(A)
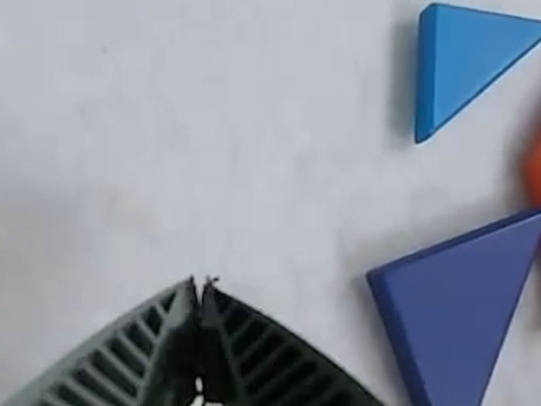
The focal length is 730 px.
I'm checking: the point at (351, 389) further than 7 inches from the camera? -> no
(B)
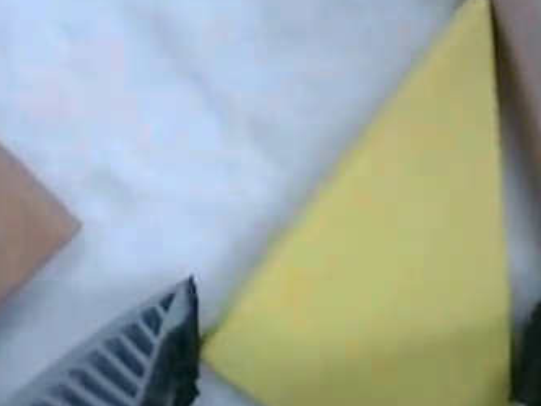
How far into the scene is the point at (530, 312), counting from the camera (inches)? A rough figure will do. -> 5
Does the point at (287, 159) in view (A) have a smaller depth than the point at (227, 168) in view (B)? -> no
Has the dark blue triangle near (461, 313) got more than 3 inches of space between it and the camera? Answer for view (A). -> yes
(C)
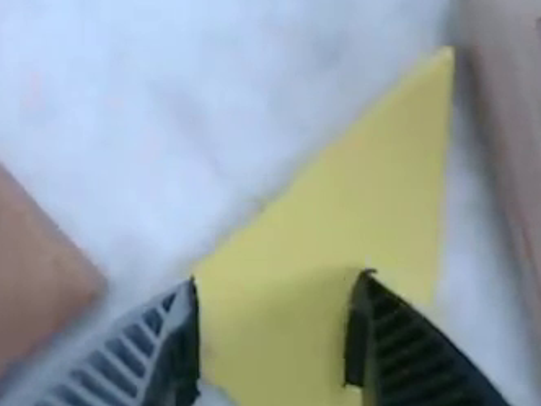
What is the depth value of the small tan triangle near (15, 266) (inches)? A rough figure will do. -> 5
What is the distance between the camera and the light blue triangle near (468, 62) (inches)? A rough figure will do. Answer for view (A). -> 7
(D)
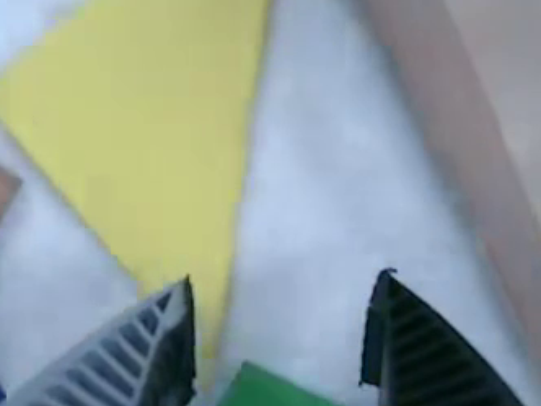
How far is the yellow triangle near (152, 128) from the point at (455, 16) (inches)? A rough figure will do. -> 2
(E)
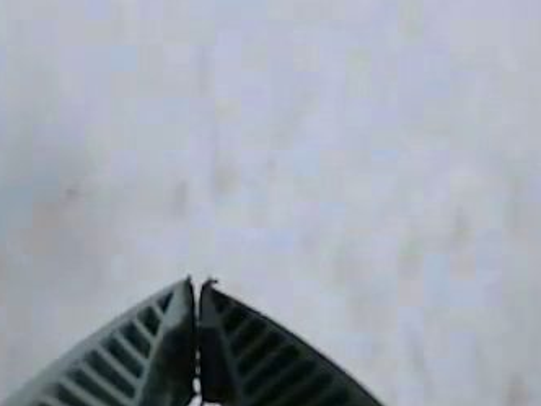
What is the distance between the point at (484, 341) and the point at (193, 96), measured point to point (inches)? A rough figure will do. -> 3
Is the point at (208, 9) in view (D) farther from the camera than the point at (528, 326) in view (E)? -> no
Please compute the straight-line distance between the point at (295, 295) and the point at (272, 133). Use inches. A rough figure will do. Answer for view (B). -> 1
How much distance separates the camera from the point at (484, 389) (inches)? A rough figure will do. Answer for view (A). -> 7
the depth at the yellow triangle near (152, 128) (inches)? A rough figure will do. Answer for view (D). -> 5
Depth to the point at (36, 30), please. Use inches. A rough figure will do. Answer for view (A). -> 6
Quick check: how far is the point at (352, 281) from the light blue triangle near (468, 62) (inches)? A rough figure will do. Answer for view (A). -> 2
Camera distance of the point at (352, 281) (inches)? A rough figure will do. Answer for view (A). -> 7
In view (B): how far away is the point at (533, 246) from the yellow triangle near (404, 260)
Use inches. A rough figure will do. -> 1
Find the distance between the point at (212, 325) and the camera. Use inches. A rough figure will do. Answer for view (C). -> 5
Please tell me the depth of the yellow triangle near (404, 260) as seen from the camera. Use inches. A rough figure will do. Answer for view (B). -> 5
